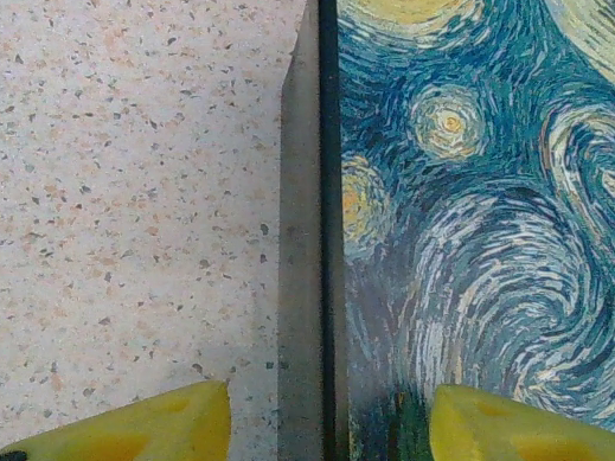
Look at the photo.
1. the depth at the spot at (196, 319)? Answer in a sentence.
The depth at the spot at (196, 319) is 168 mm.
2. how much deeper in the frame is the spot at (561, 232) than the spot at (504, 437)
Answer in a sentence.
The difference in camera distance, the spot at (561, 232) minus the spot at (504, 437), is 40 mm.
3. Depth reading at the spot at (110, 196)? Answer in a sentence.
The range from the camera to the spot at (110, 196) is 175 mm.
